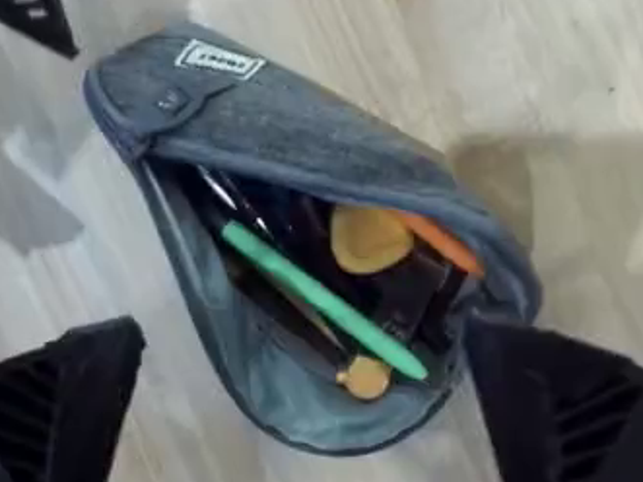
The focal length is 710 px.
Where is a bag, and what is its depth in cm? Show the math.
Location: (300, 238)
Edges: (119, 49), (446, 395)
Size in pixels = √((446 − 119)² + (395 − 49)²) = 476 px
Physical size ≈ 21.7 cm
Depth = focal length × physical size ÷ size in pixels = 710 × 21.7 ÷ 476 = 32.4 cm
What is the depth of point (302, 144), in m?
0.28
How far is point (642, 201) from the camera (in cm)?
32.6
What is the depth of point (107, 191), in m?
0.40
